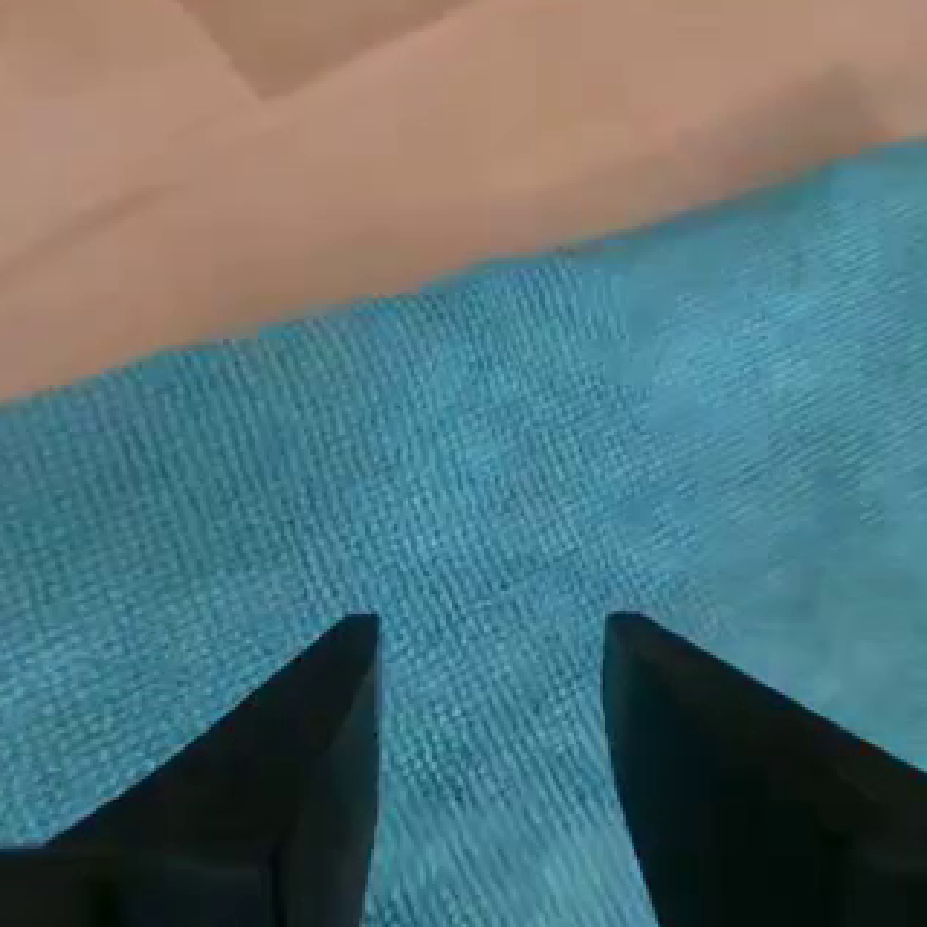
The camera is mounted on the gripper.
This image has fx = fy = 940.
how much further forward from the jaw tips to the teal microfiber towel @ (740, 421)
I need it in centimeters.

7 cm

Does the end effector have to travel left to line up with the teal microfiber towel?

no

